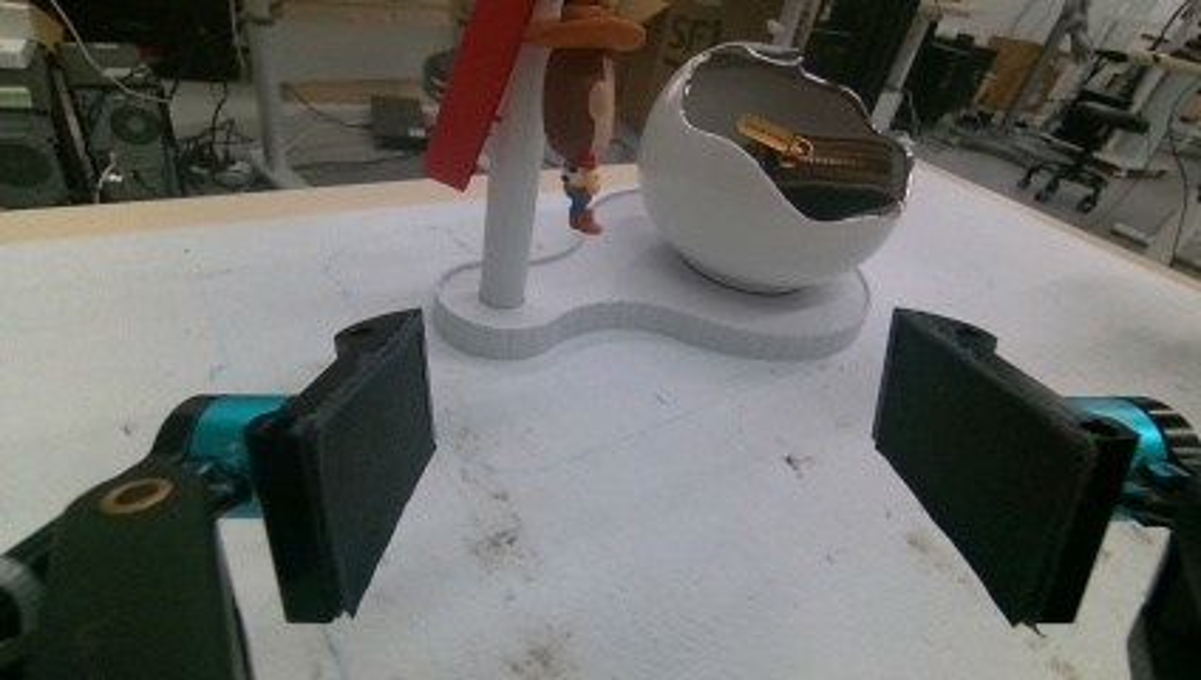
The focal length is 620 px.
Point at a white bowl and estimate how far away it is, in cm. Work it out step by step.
Pixel: (769, 242)
Edge pixels: (674, 80), (856, 262)
Size in the image = sqrt((856 - 674)**2 + (262 - 80)**2) = 257 px
True size ~ 12.3 cm
Distance from the camera = focal length * true size / size in the image = 620 * 12.3 / 257 = 29.7 cm
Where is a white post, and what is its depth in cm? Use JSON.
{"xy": [519, 140], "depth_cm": 23.0}
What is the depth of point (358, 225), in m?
0.329
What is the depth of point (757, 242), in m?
0.282
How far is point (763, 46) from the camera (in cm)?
31.8
